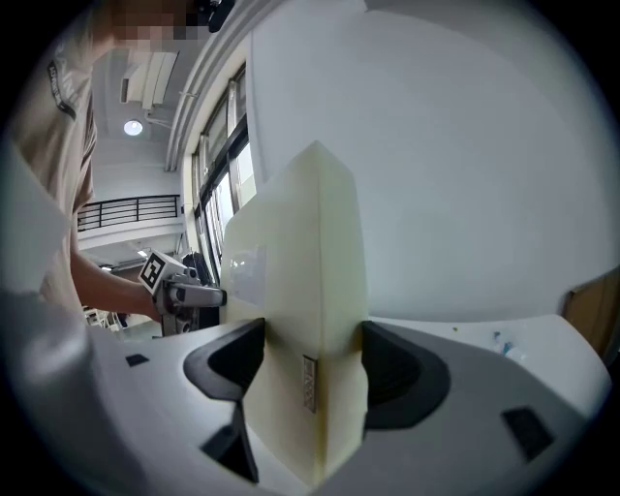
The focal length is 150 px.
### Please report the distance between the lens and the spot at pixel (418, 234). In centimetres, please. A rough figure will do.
44

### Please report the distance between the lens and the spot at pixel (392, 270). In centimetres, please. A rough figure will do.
51

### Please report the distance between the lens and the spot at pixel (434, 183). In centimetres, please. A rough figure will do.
38

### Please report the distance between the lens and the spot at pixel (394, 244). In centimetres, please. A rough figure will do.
49

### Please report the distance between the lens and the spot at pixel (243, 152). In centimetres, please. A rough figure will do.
159

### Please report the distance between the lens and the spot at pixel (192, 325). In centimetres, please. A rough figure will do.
21

